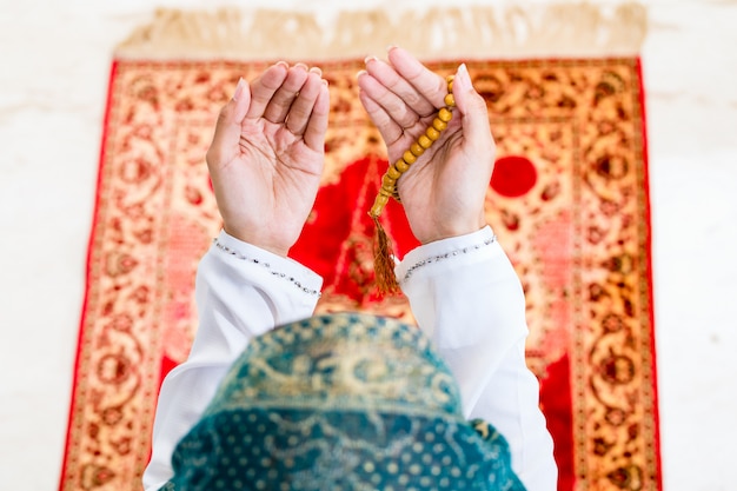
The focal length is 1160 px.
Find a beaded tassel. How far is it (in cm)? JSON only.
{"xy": [390, 191], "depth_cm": 101.2}
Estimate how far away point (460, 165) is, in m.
0.948
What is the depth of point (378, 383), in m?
0.637
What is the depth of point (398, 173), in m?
0.989
